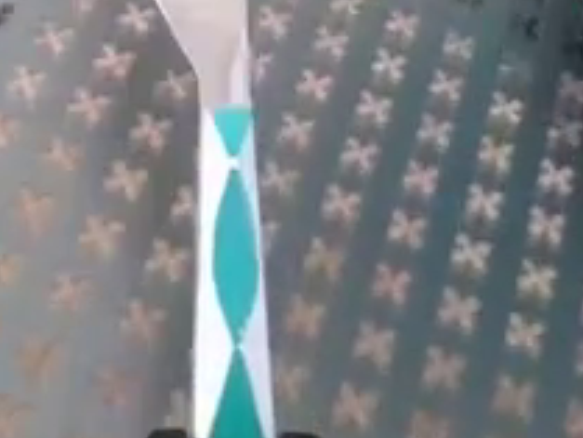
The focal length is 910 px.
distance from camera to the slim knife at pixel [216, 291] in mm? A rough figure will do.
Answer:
approximately 124 millimeters
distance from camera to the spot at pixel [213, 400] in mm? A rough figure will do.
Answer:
approximately 115 millimeters
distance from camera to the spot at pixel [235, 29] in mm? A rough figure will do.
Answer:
approximately 155 millimeters
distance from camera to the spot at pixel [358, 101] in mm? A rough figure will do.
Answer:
approximately 159 millimeters
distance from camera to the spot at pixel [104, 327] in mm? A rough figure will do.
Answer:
approximately 123 millimeters
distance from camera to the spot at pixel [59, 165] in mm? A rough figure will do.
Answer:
approximately 136 millimeters
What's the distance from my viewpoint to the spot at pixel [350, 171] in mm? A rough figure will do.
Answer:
approximately 150 millimeters
